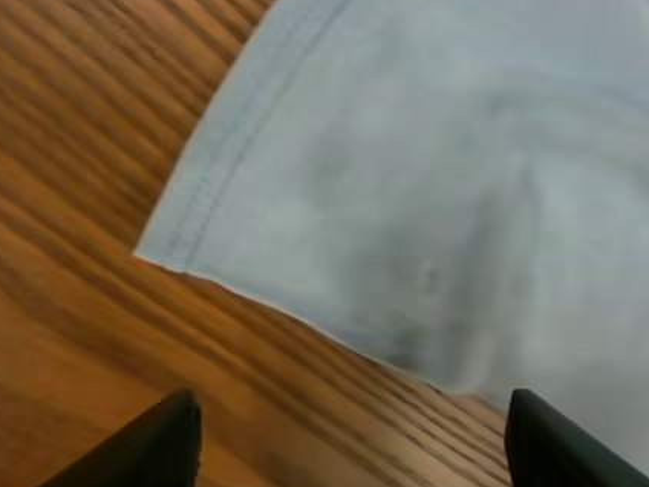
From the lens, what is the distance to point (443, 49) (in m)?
0.141

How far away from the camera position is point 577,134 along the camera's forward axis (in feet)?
0.496

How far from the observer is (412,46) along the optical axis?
0.460 ft

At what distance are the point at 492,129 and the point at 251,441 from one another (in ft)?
0.459

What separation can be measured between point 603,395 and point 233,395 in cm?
14.3

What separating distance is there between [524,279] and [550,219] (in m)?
0.023

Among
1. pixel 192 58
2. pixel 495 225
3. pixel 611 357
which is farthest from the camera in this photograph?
pixel 611 357

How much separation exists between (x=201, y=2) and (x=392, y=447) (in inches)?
6.56

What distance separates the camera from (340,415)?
0.609 ft

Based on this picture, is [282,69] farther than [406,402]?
No

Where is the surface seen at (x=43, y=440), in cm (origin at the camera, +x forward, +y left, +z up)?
(18.3, 10.0, -7.0)

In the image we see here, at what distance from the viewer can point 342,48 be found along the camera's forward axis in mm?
140

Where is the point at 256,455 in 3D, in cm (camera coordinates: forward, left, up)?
(19.0, 2.5, -8.0)

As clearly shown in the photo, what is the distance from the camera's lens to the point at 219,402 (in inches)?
7.11

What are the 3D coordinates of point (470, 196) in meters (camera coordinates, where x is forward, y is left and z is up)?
(0.157, -0.047, 0.015)

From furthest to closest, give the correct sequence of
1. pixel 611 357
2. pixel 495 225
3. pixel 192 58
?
1. pixel 611 357
2. pixel 495 225
3. pixel 192 58

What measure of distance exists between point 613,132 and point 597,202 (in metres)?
0.023

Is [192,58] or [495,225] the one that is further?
[495,225]

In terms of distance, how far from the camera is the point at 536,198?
158 mm

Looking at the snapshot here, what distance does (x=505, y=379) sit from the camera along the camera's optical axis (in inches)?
7.22

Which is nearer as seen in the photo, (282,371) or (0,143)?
(0,143)

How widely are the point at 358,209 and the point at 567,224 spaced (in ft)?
0.234

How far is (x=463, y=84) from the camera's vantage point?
0.475 ft
